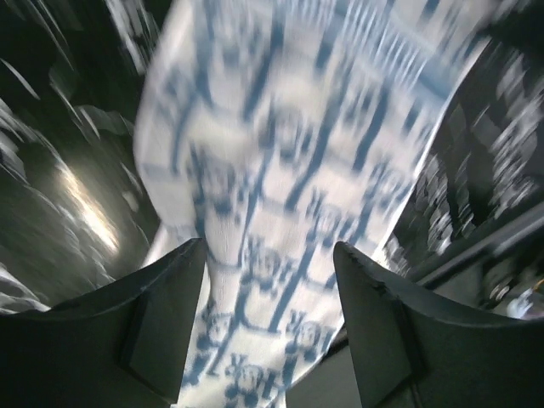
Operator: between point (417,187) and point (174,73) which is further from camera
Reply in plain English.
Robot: It would be point (417,187).
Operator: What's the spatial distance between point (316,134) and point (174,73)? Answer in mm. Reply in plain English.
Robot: It's about 117 millimeters.
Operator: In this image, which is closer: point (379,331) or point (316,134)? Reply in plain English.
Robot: Point (379,331) is in front.
